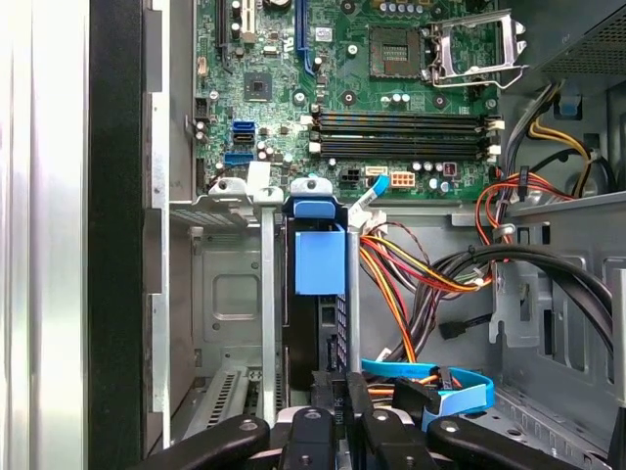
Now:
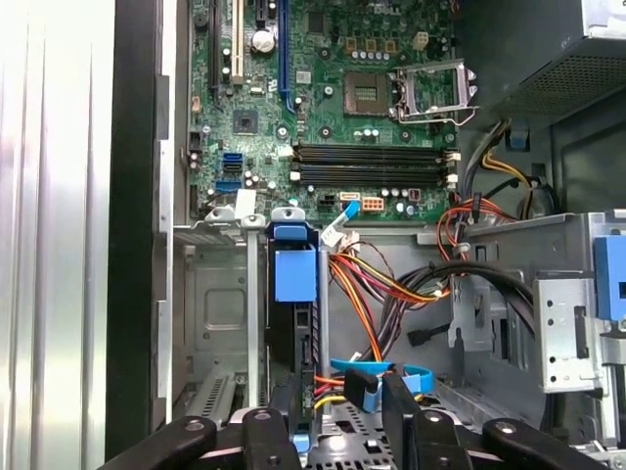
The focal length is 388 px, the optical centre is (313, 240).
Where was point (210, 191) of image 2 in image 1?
[219, 165]
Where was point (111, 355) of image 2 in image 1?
[93, 361]
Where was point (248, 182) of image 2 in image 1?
[262, 155]
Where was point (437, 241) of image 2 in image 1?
[475, 222]
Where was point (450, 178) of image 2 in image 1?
[491, 150]
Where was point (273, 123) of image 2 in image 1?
[289, 88]
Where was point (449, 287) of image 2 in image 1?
[491, 274]
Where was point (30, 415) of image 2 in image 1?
[28, 409]
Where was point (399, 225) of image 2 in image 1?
[430, 204]
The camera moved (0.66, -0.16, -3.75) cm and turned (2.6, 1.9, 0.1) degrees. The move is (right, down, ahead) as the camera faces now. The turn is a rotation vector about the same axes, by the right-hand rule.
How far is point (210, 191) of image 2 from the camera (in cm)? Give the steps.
Match in image 1: (219, 165)
Lens distortion: small
Corrected for the turn = (219, 165) rotated by (-2.6, -1.9, -0.1) degrees = (206, 183)
Parallax in y = 183 − 191 = -8 px, too small to triangulate
Depth by eye ≈ 32.7 cm
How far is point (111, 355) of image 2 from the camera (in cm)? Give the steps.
Match in image 1: (93, 361)
Lens distortion: small
Corrected for the turn = (93, 361) rotated by (-2.6, -1.9, -0.1) degrees = (72, 384)
Parallax in x = 72 − 111 = -39 px
Pixels from centre = 72 − 313 = -241 px
Depth = (focal length × move right − pixels from centre × move ahead) / parallax = (388 × 0.66 − (-241) × (-3.75)) / (-39) = (256.08 − 903.75) / (-39) = -647.67 / (-39) = 16.6 cm
